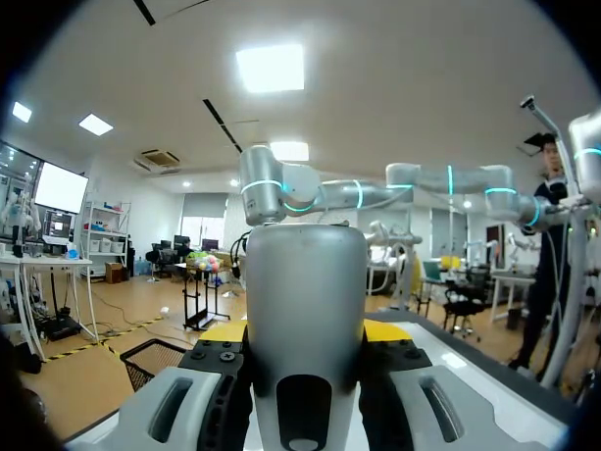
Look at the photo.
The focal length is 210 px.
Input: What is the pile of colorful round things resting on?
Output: The colorful round things are on top of a small black stand.
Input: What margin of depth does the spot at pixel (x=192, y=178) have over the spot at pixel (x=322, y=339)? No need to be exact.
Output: Roughly 4.4m farther from the camera.
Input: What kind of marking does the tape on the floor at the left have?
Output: Yellow and black stripes
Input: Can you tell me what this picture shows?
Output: It is a wide-angle view of a bright indoor workspace with a gripper in the foreground, robot arms with glowing blue rings, desks, shelves and a person standing at the right.
